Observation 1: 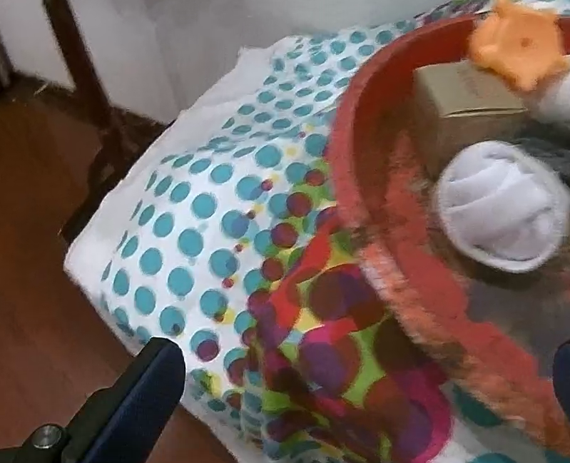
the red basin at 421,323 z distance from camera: 5 inches.
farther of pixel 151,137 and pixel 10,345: Pixel 151,137.
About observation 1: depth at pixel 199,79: 38 inches.
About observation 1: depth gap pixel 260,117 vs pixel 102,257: 5 inches.
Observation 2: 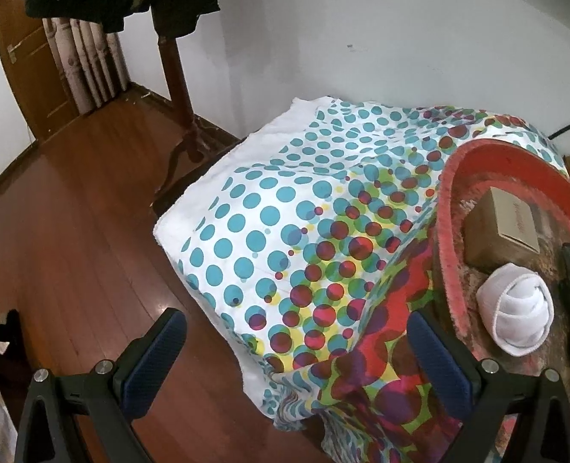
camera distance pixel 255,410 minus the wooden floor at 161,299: -7 inches.
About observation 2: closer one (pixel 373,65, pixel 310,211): Pixel 310,211.
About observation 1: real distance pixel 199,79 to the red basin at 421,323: 38 inches.
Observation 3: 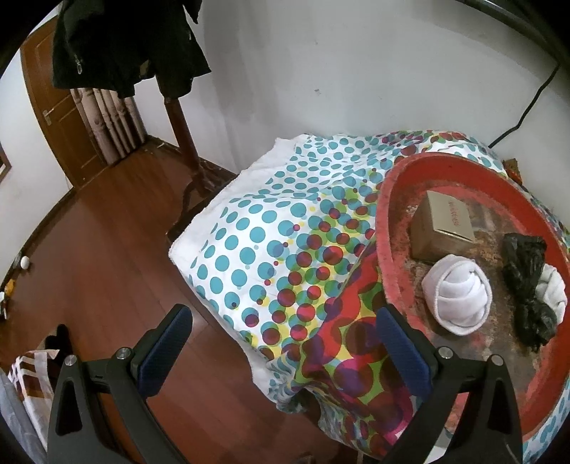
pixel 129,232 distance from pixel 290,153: 43 inches.
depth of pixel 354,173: 15 inches.
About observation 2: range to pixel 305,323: 11 inches.
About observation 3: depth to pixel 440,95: 11 inches.
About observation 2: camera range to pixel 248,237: 12 inches.
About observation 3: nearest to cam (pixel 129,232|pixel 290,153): Pixel 290,153.
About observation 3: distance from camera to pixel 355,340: 5 inches.
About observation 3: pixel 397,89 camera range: 14 inches.
